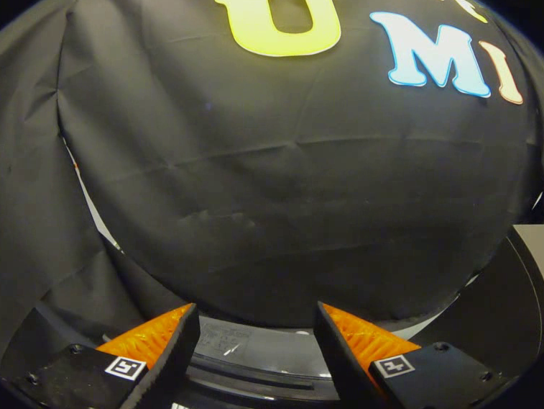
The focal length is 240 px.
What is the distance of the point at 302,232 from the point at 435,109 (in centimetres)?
59.2

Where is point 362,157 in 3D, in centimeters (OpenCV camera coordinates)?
(24.5, -14.8, 59.4)

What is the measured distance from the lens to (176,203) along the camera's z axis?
61.8cm

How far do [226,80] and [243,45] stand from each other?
0.122 meters

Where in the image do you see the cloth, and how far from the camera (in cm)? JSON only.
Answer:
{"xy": [89, 196], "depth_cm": 52.4}

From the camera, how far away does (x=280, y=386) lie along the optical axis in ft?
0.712

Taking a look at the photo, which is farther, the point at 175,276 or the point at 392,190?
the point at 175,276

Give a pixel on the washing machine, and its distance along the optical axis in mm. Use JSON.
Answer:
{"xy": [254, 375], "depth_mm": 231}

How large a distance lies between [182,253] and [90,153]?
45.0 cm

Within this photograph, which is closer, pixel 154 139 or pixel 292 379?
pixel 292 379

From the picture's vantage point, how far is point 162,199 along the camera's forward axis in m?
0.601

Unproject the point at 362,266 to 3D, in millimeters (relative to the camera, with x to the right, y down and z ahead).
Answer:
(320, 241, 757)

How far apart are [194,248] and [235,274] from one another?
0.181m

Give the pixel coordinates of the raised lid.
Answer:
(513,303)

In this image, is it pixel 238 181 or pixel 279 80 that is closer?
pixel 279 80

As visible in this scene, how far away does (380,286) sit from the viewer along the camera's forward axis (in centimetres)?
80.4

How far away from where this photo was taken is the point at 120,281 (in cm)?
57.9

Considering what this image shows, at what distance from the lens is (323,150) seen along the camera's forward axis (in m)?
0.593

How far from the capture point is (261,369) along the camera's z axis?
24.1 centimetres

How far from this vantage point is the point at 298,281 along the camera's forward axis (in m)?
0.791
